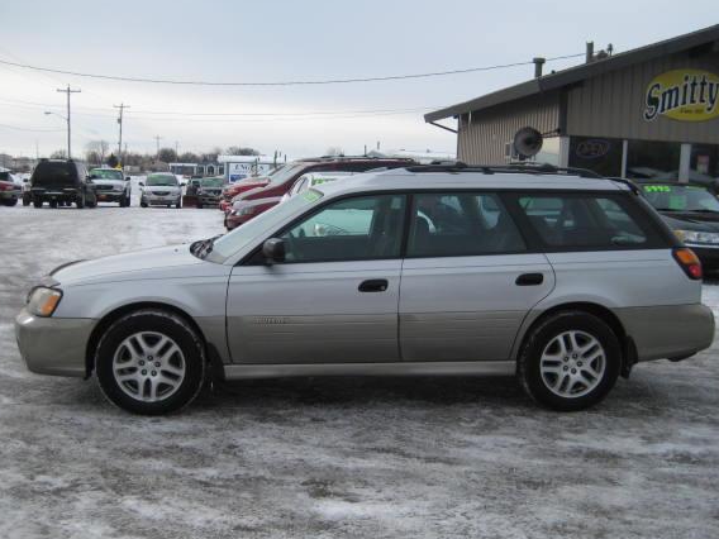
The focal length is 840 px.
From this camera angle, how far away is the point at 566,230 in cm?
572

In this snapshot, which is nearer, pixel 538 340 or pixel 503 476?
pixel 503 476

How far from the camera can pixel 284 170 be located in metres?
20.3

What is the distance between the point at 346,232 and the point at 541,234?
132 centimetres

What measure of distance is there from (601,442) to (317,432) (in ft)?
5.65

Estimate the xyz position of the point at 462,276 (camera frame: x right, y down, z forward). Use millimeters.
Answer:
(671, 45, 5453)

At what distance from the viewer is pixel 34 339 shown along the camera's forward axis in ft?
17.5

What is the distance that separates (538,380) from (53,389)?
3.41 metres

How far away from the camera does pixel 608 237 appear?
5.73 metres

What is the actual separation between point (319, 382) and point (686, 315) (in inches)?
105

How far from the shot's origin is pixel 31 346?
17.6ft

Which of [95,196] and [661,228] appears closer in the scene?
[661,228]

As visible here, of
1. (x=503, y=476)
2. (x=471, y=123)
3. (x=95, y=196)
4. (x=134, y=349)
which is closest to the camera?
(x=503, y=476)

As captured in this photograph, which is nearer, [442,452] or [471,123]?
[442,452]

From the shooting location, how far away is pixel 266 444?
4.86 meters

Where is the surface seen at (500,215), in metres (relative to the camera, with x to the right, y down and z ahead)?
(0.95, -0.36, 5.67)

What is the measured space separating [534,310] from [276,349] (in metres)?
1.70

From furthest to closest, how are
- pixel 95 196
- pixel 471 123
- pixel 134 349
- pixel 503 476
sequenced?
pixel 95 196, pixel 471 123, pixel 134 349, pixel 503 476

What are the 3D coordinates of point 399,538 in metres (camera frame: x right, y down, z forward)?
(0.17, 1.17, 3.64)

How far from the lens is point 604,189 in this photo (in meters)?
5.81

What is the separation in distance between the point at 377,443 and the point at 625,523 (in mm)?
1560

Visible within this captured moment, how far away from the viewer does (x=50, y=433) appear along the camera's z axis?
16.4ft

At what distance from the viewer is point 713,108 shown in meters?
21.0
